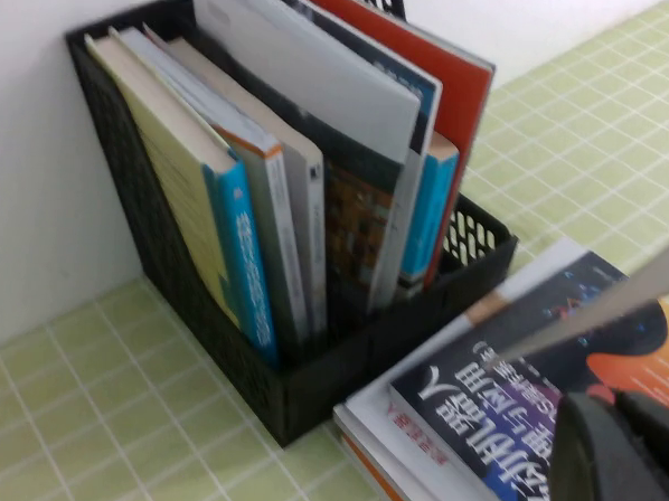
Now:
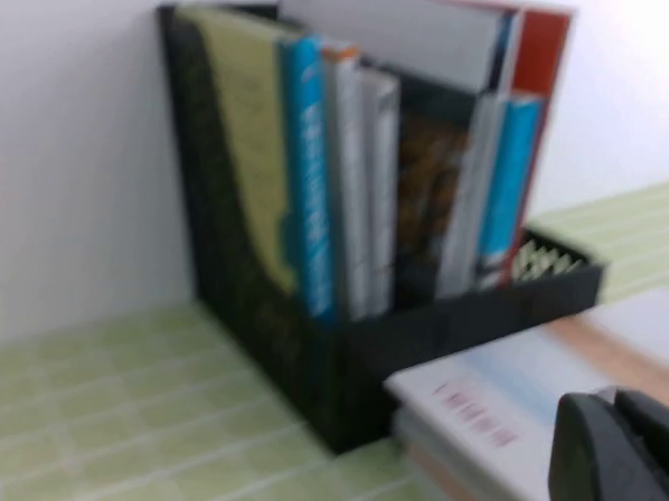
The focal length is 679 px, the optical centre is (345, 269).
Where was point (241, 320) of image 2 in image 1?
[197, 320]
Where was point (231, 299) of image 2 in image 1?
[184, 300]
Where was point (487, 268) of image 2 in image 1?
[412, 283]
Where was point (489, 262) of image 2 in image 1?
[413, 277]
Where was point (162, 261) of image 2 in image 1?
[111, 255]
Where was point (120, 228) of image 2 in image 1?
[64, 242]
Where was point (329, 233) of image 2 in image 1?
[266, 280]
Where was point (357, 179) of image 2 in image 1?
[286, 242]
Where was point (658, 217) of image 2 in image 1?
[583, 94]
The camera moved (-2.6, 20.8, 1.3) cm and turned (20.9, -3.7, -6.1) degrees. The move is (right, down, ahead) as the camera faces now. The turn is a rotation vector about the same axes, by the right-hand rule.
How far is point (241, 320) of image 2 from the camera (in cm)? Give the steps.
In image 1: (197, 320)
Lens distortion: small
With the camera's turn undone = (197, 320) rotated by (-20.9, 3.7, 6.1) degrees = (212, 570)
Shift in y = 570 − 320 = 250 px
Pixels from centre = 570 − 269 = 301 px
Depth = (focal length × move down − pixels from centre × move ahead) / shift = (679 × 20.8 − 301 × 1.3) / 250 = (14123.2 − 391.3) / 250 = 13731.9 / 250 = 54.9 cm
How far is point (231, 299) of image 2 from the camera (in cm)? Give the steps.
In image 1: (184, 300)
Lens distortion: small
With the camera's turn undone = (184, 300) rotated by (-20.9, 3.7, 6.1) degrees = (202, 545)
Shift in y = 545 − 299 = 246 px
Pixels from centre = 545 − 269 = 276 px
Depth = (focal length × move down − pixels from centre × move ahead) / shift = (679 × 20.8 − 276 × 1.3) / 246 = (14123.2 − 358.8) / 246 = 13764.4 / 246 = 56.0 cm
